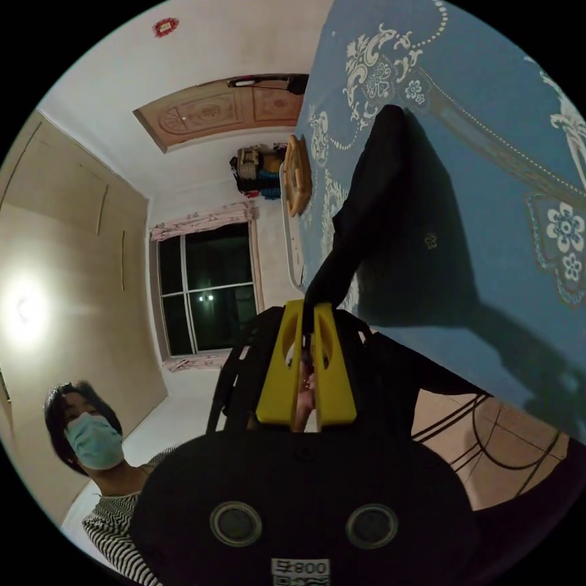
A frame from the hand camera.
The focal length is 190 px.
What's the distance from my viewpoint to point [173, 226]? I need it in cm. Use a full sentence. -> Along the camera's viewing axis, point [173, 226] is 309.7 centimetres out.
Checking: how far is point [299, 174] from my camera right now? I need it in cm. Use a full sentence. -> From where the picture was taken, point [299, 174] is about 75.6 centimetres away.
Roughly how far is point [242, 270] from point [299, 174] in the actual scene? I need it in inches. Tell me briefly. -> Straight-line distance, point [242, 270] to point [299, 174]: 115.2 inches.
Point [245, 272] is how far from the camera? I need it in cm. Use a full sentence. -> Along the camera's viewing axis, point [245, 272] is 351.3 centimetres out.
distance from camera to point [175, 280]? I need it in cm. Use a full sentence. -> Point [175, 280] appears at a camera distance of 343.5 centimetres.
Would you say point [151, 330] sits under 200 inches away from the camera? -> Yes
